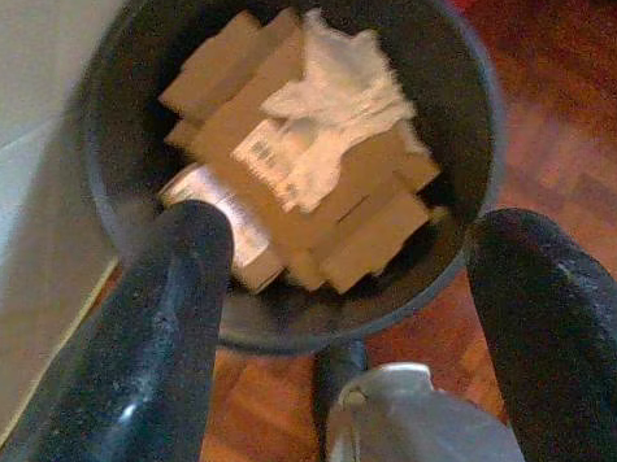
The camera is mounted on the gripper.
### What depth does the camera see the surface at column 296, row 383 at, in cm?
about 65.6cm

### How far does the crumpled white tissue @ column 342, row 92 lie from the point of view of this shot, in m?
about 0.493m

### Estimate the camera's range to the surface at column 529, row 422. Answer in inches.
about 3.1in

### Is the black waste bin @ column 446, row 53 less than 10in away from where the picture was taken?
no

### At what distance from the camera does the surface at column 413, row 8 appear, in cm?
about 41.6cm

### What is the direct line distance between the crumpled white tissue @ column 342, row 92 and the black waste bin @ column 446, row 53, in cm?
about 10.7cm

